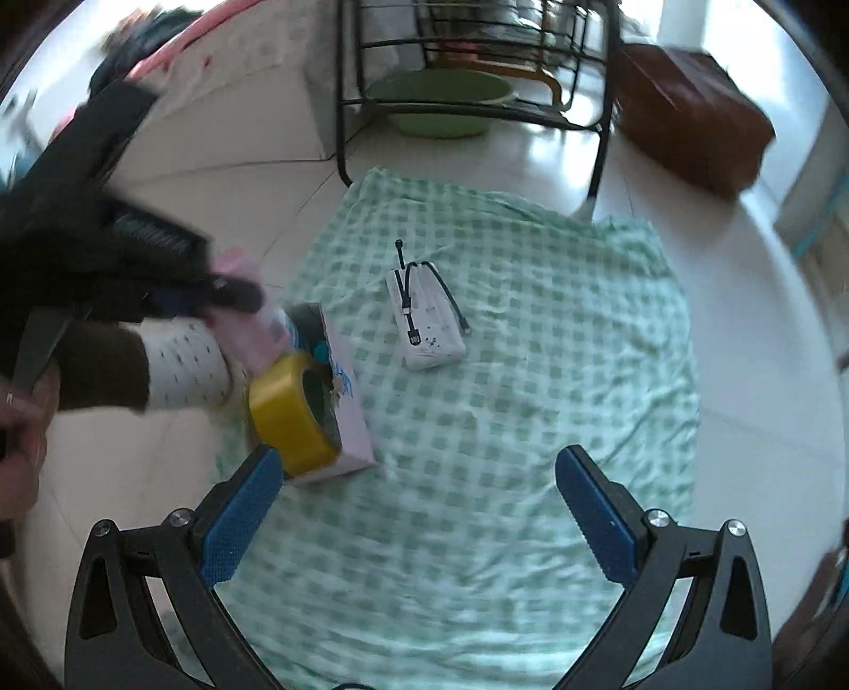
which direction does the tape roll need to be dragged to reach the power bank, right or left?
right

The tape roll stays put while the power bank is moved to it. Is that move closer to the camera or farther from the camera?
closer

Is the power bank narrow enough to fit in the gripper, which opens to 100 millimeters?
yes

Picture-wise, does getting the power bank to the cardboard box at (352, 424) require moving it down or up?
down

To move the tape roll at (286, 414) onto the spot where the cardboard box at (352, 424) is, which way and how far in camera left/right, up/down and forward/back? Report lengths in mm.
right by 52 millimeters, down by 17 millimeters, forward by 57 millimeters

